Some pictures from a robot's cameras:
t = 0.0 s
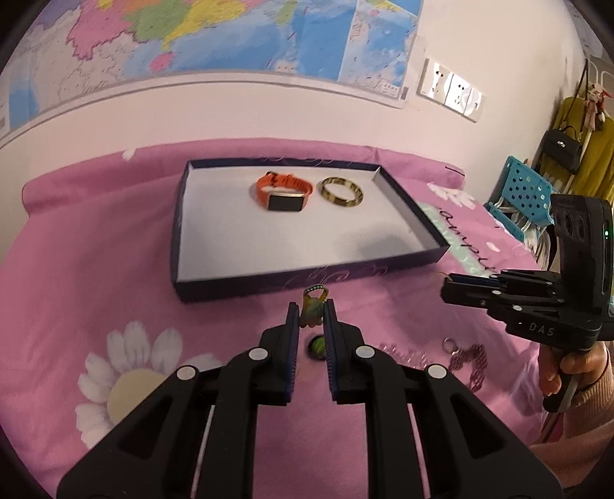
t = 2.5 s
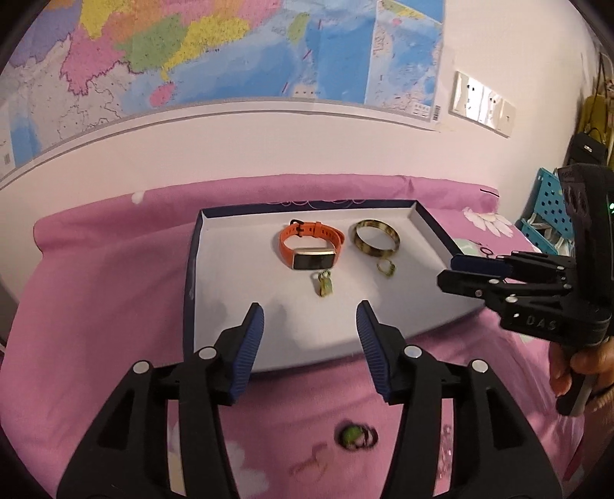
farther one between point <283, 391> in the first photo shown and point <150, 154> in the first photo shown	Point <150, 154> in the first photo shown
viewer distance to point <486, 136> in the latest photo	371 mm
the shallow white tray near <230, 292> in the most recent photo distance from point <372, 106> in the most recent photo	313 mm
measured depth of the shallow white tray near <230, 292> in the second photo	209 mm
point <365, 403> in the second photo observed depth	148 mm
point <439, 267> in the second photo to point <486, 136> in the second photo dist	371 mm
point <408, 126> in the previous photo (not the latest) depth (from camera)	420 mm
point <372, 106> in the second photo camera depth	296 mm
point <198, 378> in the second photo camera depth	62 mm
